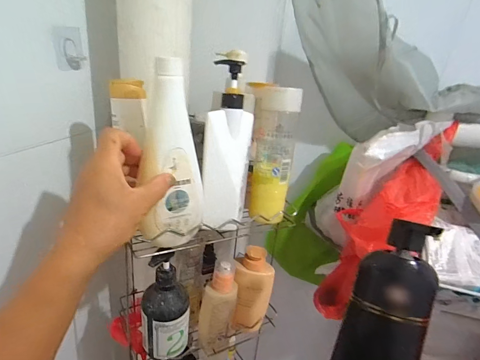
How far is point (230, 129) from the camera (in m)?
0.37
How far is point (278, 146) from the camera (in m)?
0.41
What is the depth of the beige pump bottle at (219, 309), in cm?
48.5
